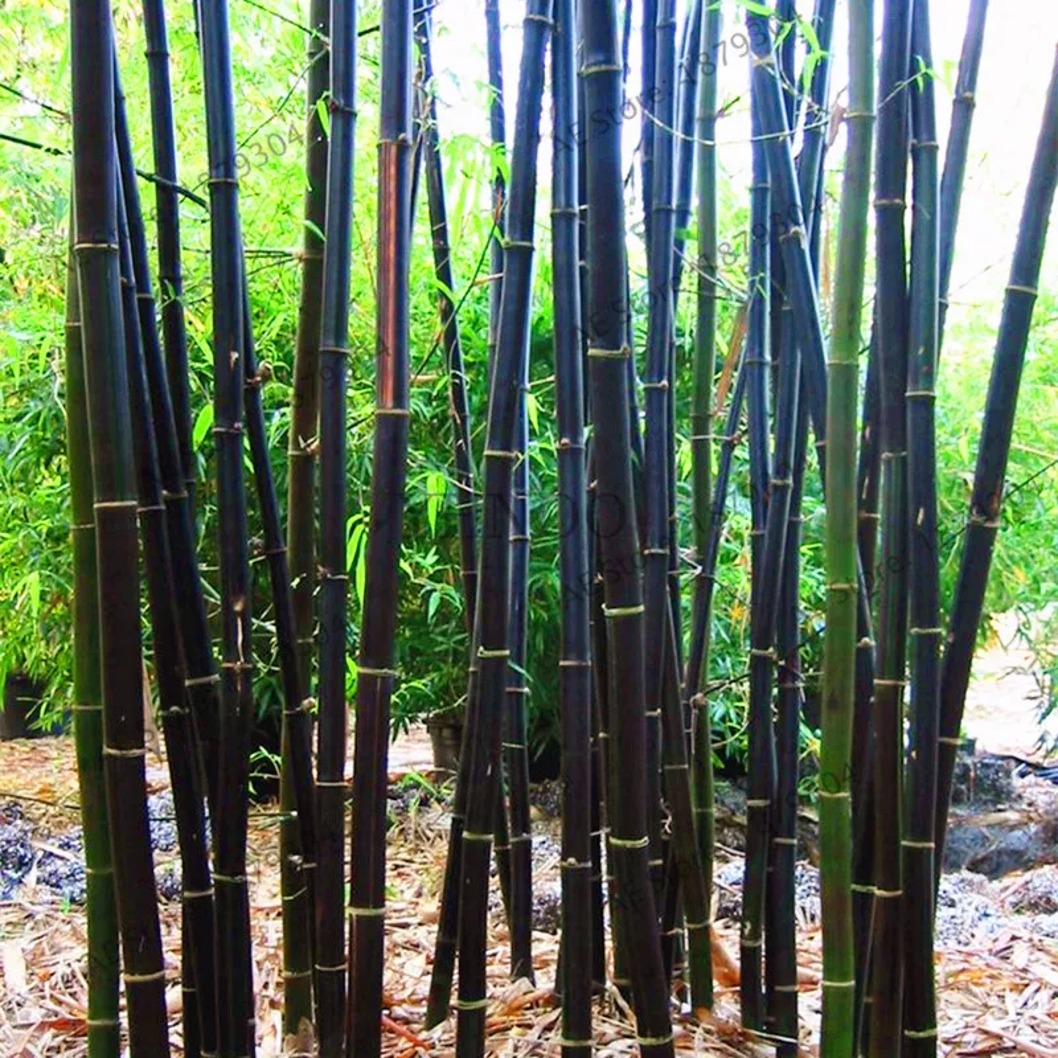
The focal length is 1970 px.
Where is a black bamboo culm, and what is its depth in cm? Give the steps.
Pixel: (759, 587)
Edges: (759, 1030), (766, 72)
Size in pixels = sqrt((766 - 759)**2 + (1030 - 72)**2) = 958 px
Physical size ~ 233.4 cm
Depth = focal length * physical size / size in pixels = 1970 * 233.4 / 958 = 480.0 cm
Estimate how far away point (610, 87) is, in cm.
402.6
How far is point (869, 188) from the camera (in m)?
4.12
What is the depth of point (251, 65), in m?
6.43
